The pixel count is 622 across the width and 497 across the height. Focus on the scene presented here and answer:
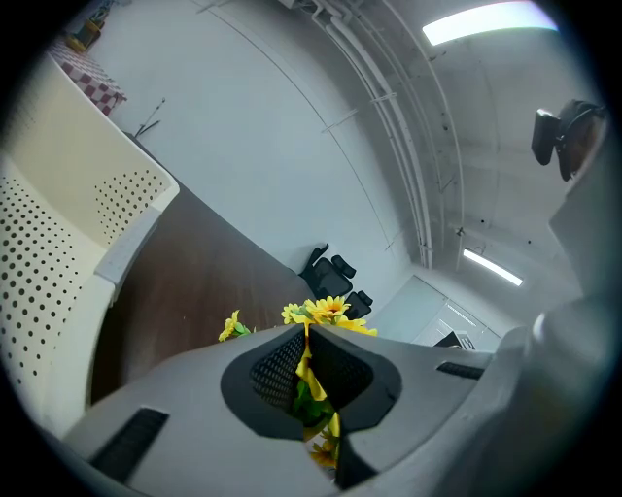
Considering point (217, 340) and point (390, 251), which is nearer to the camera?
point (217, 340)

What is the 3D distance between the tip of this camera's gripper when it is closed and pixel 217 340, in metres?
0.189

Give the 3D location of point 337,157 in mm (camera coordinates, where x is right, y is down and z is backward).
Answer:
(350, -1183, -1731)

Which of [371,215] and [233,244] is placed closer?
[233,244]

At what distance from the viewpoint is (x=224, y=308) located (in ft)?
0.798

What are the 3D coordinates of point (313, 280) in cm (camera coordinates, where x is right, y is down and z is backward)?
(2.8, 39.6, -173.6)

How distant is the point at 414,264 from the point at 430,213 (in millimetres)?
1440

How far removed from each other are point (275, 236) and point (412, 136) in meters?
2.796

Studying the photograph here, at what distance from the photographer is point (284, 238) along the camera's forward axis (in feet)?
6.210

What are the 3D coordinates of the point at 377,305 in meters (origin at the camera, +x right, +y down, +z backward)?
(1.654, 1.448, -3.319)

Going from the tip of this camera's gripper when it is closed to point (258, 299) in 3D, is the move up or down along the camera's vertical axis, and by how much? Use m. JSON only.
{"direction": "down", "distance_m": 0.084}

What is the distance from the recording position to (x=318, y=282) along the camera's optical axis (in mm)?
1690

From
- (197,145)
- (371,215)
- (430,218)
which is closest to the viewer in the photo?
(197,145)

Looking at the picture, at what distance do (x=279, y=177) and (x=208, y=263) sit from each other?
5.029ft

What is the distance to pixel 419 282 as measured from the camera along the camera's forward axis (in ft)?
10.207

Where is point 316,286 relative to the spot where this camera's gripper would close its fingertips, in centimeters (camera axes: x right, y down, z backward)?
(5.3, 41.1, -156.5)

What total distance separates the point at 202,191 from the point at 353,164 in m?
1.923

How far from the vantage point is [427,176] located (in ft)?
7.202

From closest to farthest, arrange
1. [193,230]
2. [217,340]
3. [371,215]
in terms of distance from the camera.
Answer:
[217,340], [193,230], [371,215]

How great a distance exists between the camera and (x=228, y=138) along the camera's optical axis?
119.6cm

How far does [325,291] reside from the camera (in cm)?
161.7

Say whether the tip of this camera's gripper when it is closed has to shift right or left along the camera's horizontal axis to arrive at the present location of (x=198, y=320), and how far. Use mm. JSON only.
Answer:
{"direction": "left", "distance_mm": 180}

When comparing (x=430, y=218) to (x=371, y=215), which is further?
(x=430, y=218)

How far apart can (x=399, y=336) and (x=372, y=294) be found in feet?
3.805

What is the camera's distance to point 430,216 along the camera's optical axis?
2758 mm

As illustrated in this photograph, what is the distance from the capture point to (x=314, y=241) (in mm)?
2085

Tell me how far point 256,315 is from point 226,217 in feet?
5.094
